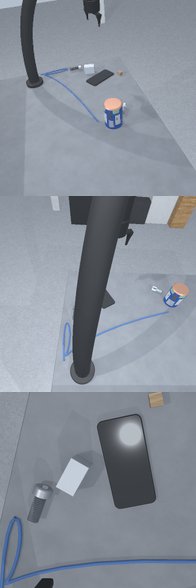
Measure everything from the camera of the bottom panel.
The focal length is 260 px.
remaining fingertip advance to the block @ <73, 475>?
0.26 m
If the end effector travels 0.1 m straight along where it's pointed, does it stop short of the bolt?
yep
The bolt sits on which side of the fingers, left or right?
left
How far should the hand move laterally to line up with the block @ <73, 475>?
0.08 m left
